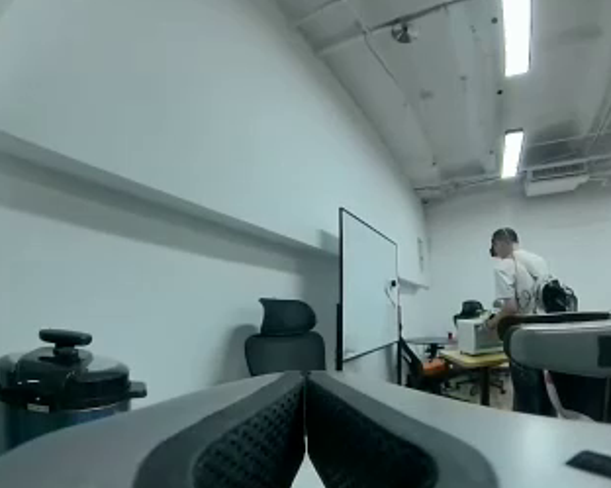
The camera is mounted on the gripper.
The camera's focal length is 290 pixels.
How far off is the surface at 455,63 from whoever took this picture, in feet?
7.9

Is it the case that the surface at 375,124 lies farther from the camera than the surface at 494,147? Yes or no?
no

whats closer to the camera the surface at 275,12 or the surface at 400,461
surface at 400,461

